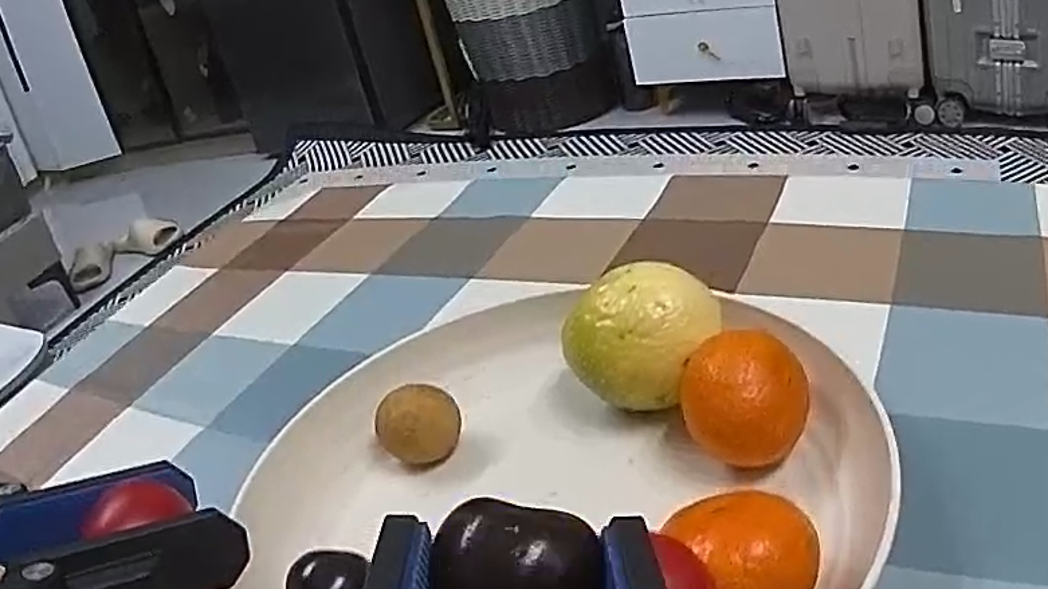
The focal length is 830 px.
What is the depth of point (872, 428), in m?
0.210
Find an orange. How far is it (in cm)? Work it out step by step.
Location: (745, 397)
Edges: (709, 456), (779, 338)
Size in the image = √((779 - 709)² + (456 - 338)²) = 137 px
Physical size ≈ 4.0 cm
Distance = focal length × physical size / size in the image = 830 × 4.0 / 137 = 24.2 cm
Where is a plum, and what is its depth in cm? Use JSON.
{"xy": [517, 580], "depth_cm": 11.2}
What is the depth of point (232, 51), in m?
2.207
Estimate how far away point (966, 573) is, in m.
0.189
